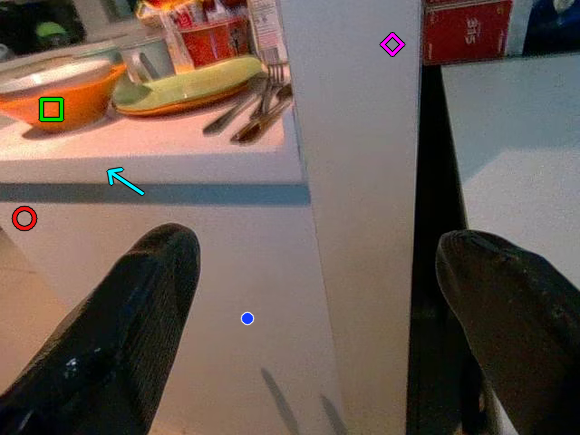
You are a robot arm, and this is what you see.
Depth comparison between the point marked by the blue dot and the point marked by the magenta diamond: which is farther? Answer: point marked by the blue dot
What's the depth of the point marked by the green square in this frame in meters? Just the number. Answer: 0.465
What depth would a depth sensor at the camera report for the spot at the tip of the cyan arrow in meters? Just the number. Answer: 0.392
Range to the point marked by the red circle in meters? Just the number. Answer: 0.513
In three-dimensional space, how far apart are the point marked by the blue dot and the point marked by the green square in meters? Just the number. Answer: 0.373
